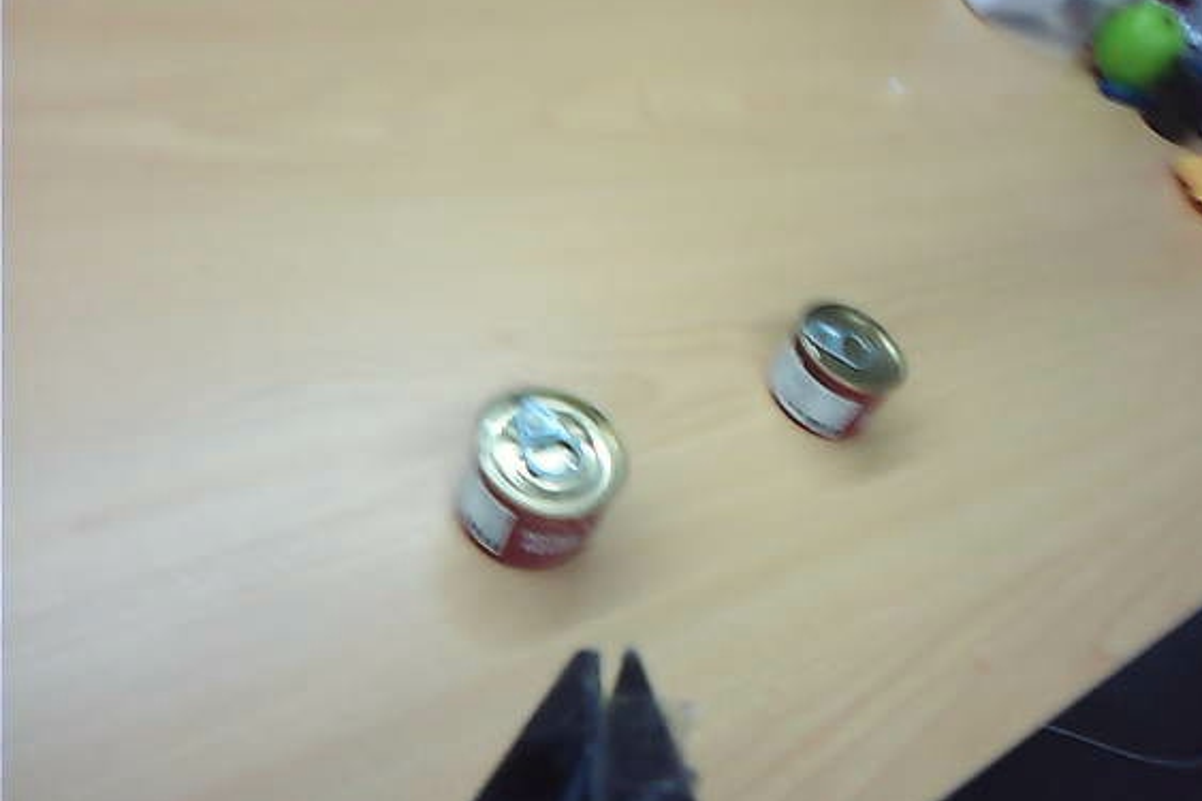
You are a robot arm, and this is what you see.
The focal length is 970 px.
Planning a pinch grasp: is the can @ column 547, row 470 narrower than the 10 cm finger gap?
yes
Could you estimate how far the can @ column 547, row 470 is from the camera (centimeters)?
33.3
